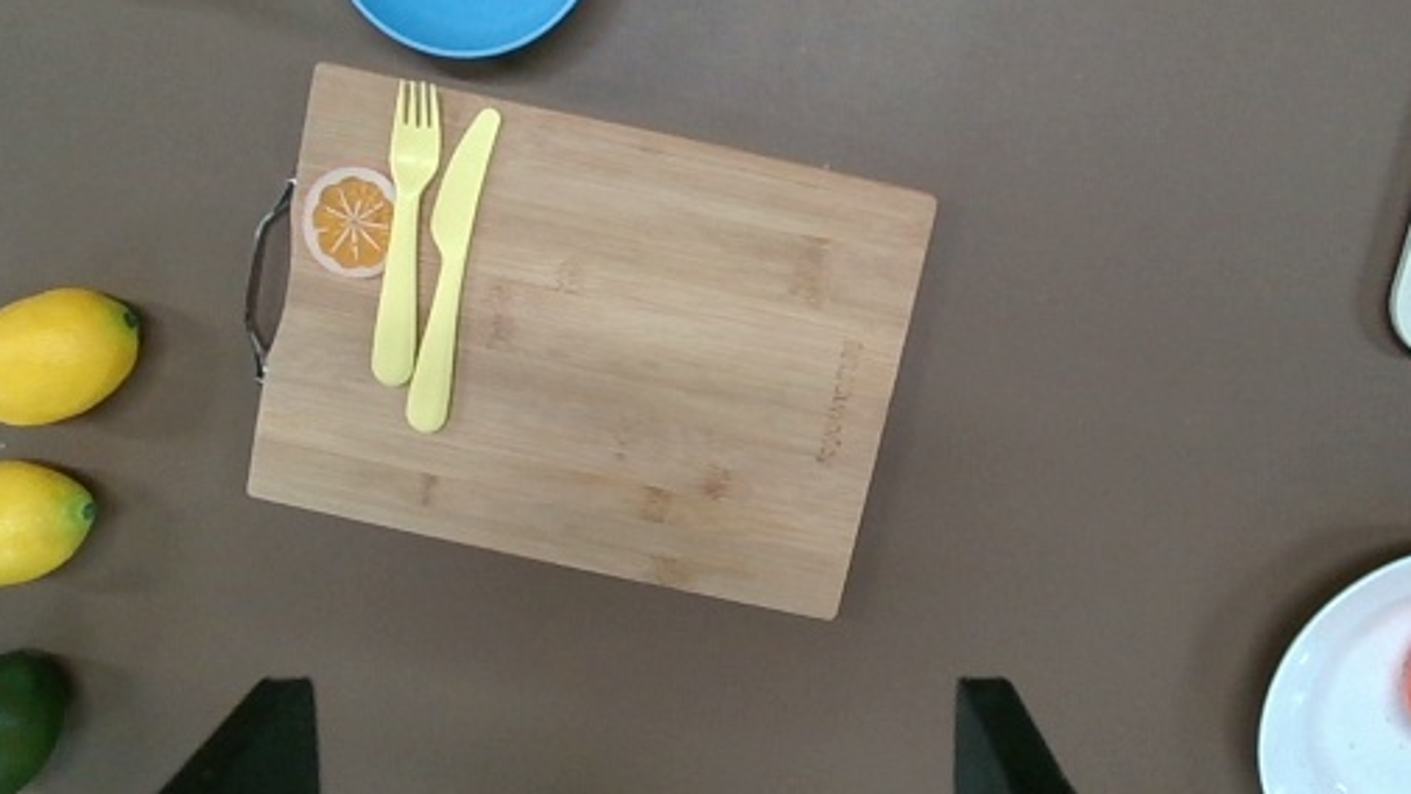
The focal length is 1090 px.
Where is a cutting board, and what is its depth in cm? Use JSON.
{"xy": [646, 378], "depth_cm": 57.2}
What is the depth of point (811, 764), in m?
0.61
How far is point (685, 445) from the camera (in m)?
0.58
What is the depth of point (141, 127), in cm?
56.8
